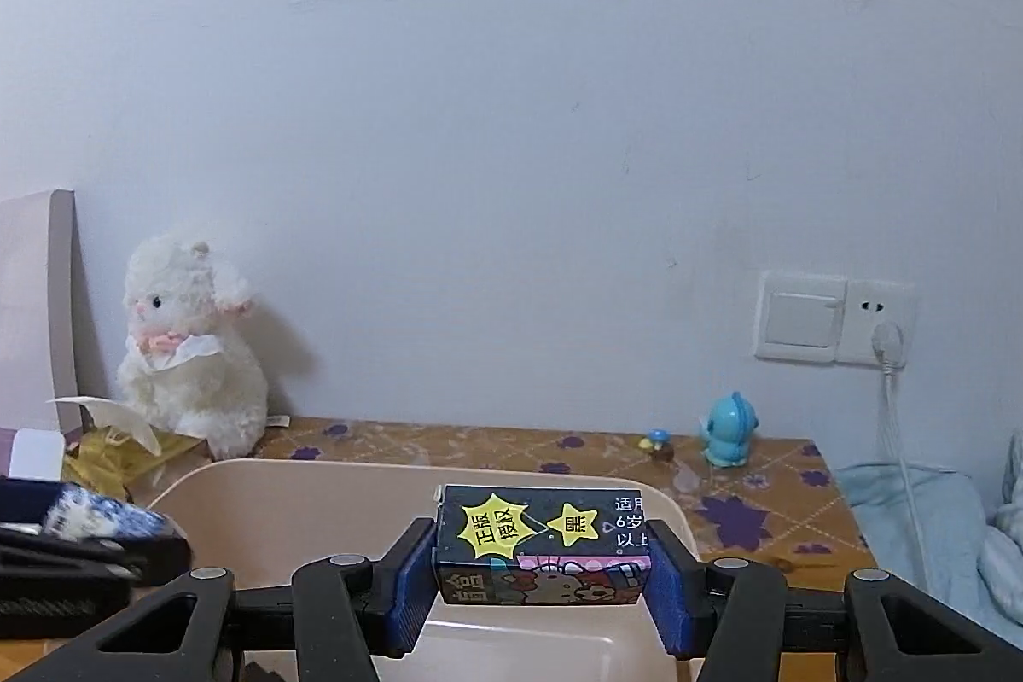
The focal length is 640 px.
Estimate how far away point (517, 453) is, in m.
0.620
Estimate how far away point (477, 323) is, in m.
0.632
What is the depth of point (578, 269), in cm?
60.1
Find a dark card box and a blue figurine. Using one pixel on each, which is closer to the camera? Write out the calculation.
Dark card box: pixel (511, 545), depth ≈ 13.1 cm
Blue figurine: pixel (729, 426), depth ≈ 57.5 cm
Depths: 13.1 < 57.5
Closer: dark card box
